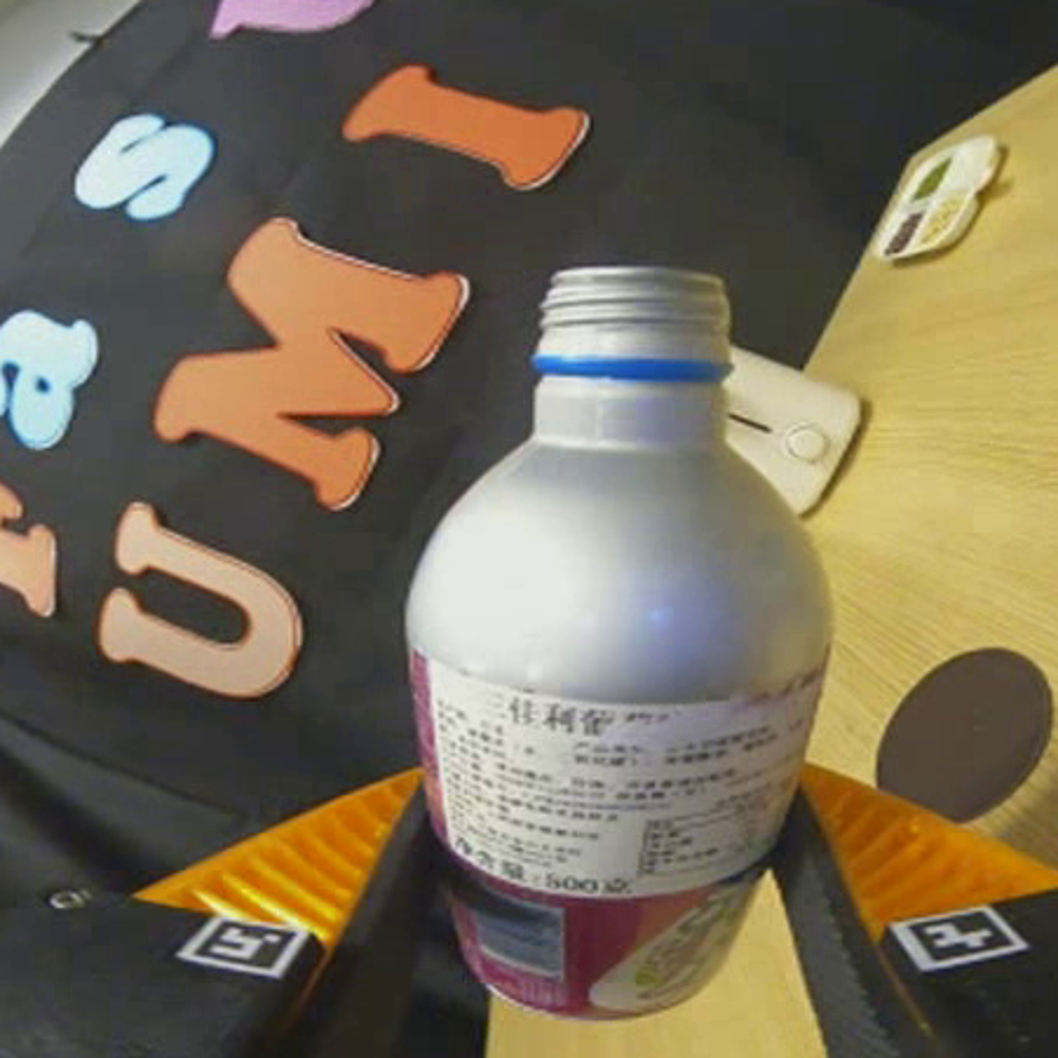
I need the round dark coaster seen at column 965, row 733 at the silver bottle. Do I move it left or right in the picture?
left
With fingers that open to 30 mm, is the silver bottle too wide for the gripper to close around it? Yes or no?
Yes.
To reach the round dark coaster seen at column 965, row 733, which is stationary, would the silver bottle move closer to the camera or farther from the camera?
farther
